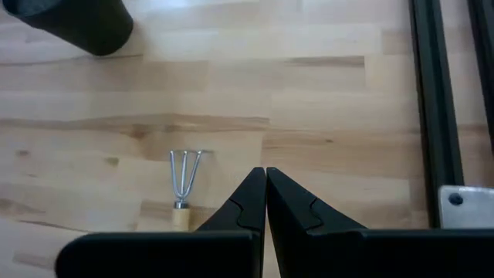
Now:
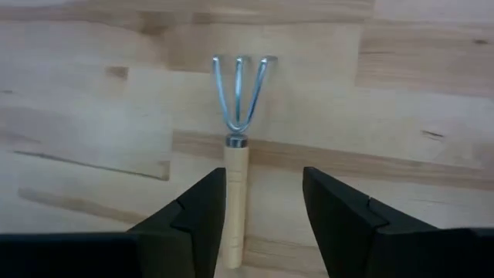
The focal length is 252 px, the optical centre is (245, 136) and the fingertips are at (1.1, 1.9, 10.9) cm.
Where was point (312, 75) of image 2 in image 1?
[234, 162]
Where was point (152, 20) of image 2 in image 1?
[139, 129]
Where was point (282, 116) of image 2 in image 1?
[215, 190]
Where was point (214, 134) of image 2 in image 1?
[168, 202]
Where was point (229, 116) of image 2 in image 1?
[177, 188]
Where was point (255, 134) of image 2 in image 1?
[197, 203]
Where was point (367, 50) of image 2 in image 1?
[267, 146]
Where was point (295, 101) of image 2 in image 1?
[223, 179]
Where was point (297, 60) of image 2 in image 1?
[226, 153]
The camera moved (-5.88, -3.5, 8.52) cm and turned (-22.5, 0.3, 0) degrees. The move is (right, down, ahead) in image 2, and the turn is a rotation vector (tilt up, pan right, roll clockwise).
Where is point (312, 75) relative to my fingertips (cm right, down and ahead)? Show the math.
Same point in image 1: (234, 162)
Lens distortion: small
With the camera's turn undone = (234, 162) rotated by (22.5, -0.3, 0) degrees = (232, 61)
Shift in x = 232 - 312 = -80 px
Pixels from centre = 232 - 245 = -13 px
Depth = (focal length × move right - pixels from centre × move ahead) / shift = (252 × (-5.88) - (-13) × 8.52) / (-80) = (-1481.76 - (-110.76)) / (-80) = -1371 / (-80) = 17.1 cm
Right of the camera = (x - centre x) × depth / focal length = (312 - 245) × 17.1 / 252 = 4.5 cm
Down from the camera = (y - centre y) × depth / focal length = (75 - 136) × 17.1 / 252 = -4.1 cm
Offset = (right, down, depth) - fingertips = (4.5, -4.1, 17.1) - (1.1, 1.9, 10.9) = (3.4, -6.0, 6.2) cm
Between the fingers? no
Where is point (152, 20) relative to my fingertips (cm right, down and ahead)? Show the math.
Same point in image 1: (139, 129)
Lens distortion: small
With the camera's turn undone = (139, 129) rotated by (22.5, -0.3, 0) degrees = (127, 23)
Shift in x = 127 - 152 = -25 px
Pixels from centre = 127 - 245 = -118 px
Depth = (focal length × move right - pixels from centre × move ahead) / shift = (252 × (-5.88) - (-118) × 8.52) / (-25) = (-1481.76 - (-1005.36)) / (-25) = -476.4 / (-25) = 19.1 cm
Right of the camera = (x - centre x) × depth / focal length = (152 - 245) × 19.1 / 252 = -7.0 cm
Down from the camera = (y - centre y) × depth / focal length = (20 - 136) × 19.1 / 252 = -8.8 cm
Offset = (right, down, depth) - fingertips = (-7.0, -8.8, 19.1) - (1.1, 1.9, 10.9) = (-8.1, -10.7, 8.2) cm
Between the fingers? no
